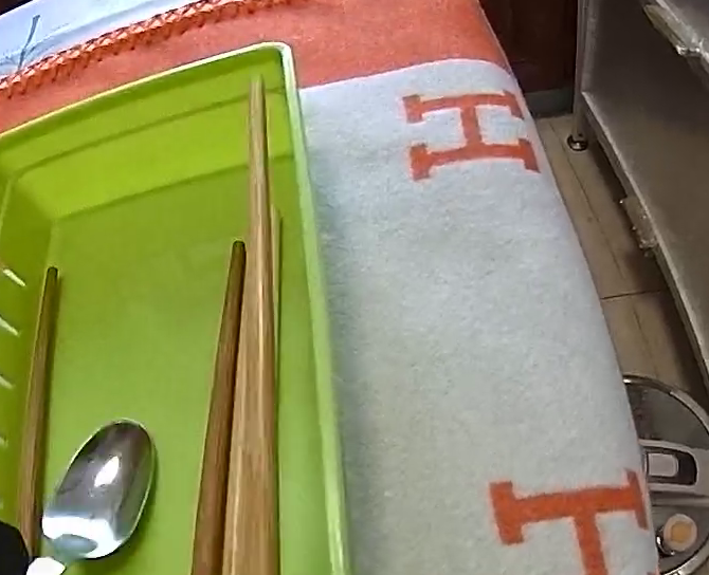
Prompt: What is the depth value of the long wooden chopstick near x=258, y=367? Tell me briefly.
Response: Depth: 0.147 m.

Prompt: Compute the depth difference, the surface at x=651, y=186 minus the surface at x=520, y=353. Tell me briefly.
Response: Just about 0.636 m.

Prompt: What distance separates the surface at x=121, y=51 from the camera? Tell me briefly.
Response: Roughly 0.303 m.

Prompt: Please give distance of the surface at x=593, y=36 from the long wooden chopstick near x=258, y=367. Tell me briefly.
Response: It comes to 0.909 m.

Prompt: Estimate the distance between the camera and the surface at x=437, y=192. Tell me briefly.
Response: 0.214 m or so.

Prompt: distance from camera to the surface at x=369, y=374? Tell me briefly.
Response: 0.183 m from the camera.

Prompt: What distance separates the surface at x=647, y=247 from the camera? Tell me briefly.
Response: Roughly 0.834 m.

